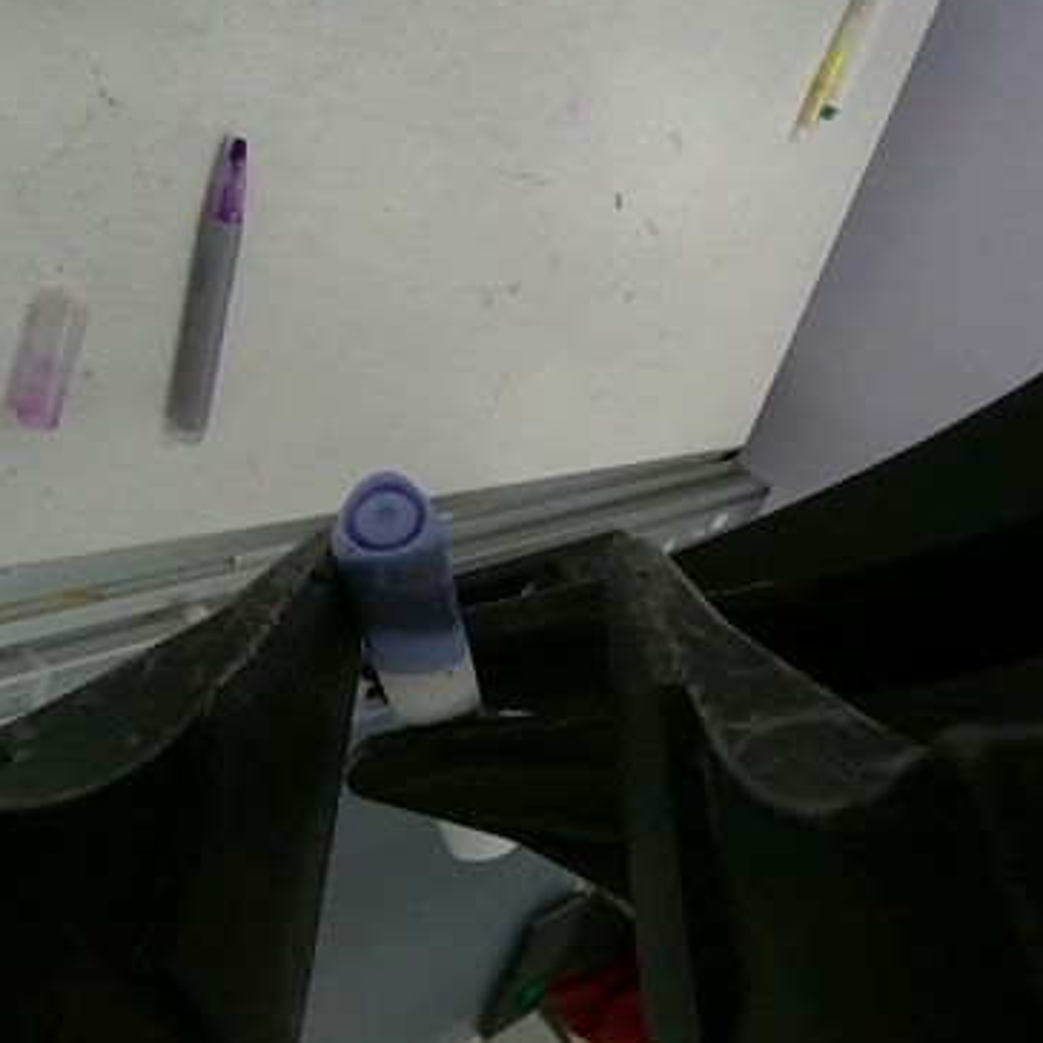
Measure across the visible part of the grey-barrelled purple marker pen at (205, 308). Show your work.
True span ≈ 10.0 cm
Edge pixels: (184, 433), (236, 139)
Apparent span = √((236 − 184)² + (433 − 139)²) = 299 px
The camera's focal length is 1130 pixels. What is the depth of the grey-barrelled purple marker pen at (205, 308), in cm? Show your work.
Distance from the camera = focal length × true span ÷ apparent span = 1130 × 10.0 ÷ 299 = 37.8 cm
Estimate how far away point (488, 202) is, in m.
0.458
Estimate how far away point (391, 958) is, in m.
0.764
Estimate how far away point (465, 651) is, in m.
0.154
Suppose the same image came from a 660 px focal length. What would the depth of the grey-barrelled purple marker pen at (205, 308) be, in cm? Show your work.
Distance from the camera = focal length × true span ÷ apparent span = 660 × 10.0 ÷ 299 = 22.1 cm
